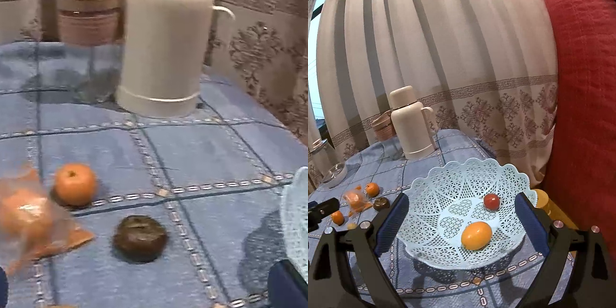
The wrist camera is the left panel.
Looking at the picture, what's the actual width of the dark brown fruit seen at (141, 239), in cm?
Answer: Roughly 4.2 centimeters.
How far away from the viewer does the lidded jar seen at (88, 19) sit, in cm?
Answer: Roughly 37.1 centimeters.
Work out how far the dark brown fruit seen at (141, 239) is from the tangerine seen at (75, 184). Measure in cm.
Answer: Roughly 7.9 centimeters.
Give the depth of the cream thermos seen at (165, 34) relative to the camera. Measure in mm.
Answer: Roughly 380 millimeters.
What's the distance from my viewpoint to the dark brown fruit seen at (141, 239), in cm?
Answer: Roughly 25.0 centimeters.
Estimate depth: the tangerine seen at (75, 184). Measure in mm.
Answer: Roughly 284 millimeters.
